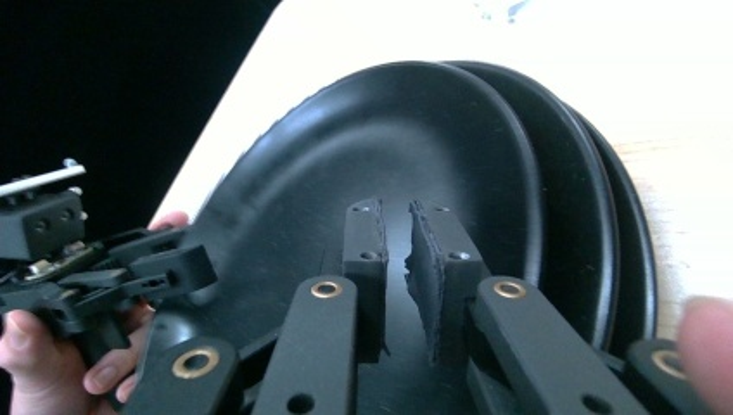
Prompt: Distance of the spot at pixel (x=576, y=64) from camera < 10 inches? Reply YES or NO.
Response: YES

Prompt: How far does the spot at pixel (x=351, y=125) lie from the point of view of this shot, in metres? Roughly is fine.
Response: roughly 0.22 metres

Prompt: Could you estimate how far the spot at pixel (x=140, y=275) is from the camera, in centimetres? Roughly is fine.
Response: roughly 20 centimetres

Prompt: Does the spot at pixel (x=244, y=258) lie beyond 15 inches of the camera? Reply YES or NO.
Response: NO

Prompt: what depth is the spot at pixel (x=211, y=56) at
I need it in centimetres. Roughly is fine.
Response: roughly 119 centimetres

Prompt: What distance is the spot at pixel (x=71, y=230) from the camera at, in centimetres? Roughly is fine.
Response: roughly 25 centimetres

